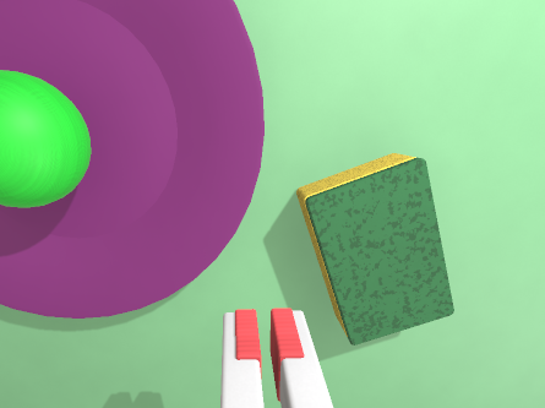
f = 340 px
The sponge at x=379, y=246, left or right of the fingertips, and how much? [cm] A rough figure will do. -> Right by 7 centimeters.
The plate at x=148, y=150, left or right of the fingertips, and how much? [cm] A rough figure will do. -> Left by 6 centimeters.
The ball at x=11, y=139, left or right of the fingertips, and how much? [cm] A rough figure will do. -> Left by 11 centimeters.
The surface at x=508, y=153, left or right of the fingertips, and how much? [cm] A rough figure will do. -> Right by 17 centimeters.
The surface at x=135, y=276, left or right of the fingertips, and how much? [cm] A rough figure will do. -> Left by 8 centimeters.
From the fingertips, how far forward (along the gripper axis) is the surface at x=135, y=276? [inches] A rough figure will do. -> About 4 inches.
